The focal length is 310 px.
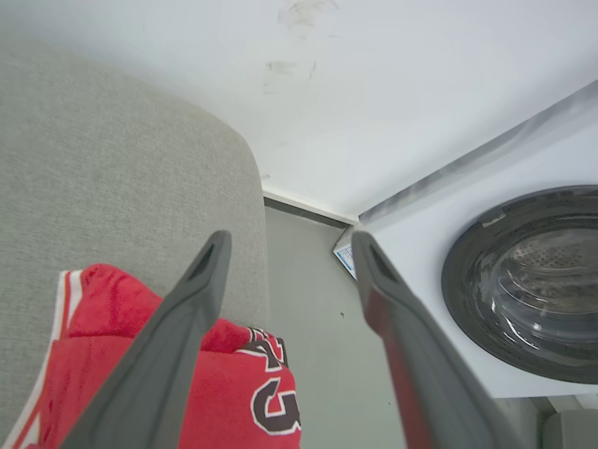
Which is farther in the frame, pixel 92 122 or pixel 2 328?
pixel 92 122

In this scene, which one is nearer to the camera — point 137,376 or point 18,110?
point 137,376

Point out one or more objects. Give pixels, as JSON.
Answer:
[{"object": "garment", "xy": [237, 393]}, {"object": "white washing machine", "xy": [560, 281]}]

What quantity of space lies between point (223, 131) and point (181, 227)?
0.15 meters

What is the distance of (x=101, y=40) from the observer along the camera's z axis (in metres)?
0.43

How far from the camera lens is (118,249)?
0.723 feet

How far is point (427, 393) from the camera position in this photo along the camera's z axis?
6.4 cm

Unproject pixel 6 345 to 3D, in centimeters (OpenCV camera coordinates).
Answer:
(-16.5, 6.9, 15.9)

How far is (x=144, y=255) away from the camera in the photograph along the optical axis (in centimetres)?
23.2

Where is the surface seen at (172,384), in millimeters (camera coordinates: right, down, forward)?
(-26, 33, 62)

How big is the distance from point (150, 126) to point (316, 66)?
34.5 centimetres

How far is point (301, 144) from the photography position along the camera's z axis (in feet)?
2.19

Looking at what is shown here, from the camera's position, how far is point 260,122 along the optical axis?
0.62 m

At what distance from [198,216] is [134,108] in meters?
0.12

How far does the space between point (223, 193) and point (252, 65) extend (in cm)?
30.2

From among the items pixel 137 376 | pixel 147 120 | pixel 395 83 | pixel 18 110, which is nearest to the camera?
pixel 137 376

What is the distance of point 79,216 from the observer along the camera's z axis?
21.0 cm

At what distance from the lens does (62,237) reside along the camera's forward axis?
0.20 m
